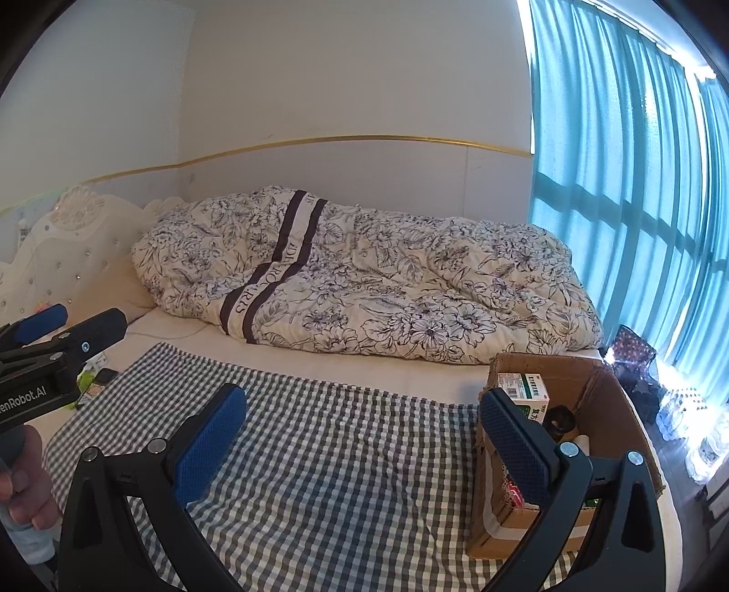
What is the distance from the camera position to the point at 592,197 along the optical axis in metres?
1.038

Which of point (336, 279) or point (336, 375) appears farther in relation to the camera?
point (336, 279)

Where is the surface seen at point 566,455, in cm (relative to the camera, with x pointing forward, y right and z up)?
(6.0, 6.2, -4.6)

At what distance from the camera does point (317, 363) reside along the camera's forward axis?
0.643m

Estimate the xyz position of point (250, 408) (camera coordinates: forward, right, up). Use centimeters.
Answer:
(49.7, -22.4, -20.1)

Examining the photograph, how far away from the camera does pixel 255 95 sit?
115.9cm

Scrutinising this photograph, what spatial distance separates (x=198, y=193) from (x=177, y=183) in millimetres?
216

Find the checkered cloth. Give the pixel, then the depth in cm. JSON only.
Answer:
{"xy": [328, 460], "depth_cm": 40.0}

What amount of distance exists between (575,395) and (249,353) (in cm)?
73.3

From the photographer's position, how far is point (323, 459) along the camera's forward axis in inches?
15.89

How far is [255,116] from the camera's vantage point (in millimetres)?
1215

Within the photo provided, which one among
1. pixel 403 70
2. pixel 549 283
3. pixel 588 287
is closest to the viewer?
pixel 549 283

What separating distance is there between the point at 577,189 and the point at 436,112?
828 mm

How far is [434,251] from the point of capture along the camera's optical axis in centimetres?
86.3

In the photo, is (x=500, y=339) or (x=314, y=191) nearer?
(x=500, y=339)

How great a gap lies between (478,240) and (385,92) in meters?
0.876

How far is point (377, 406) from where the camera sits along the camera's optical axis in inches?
20.03

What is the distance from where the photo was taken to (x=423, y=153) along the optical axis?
1141 mm
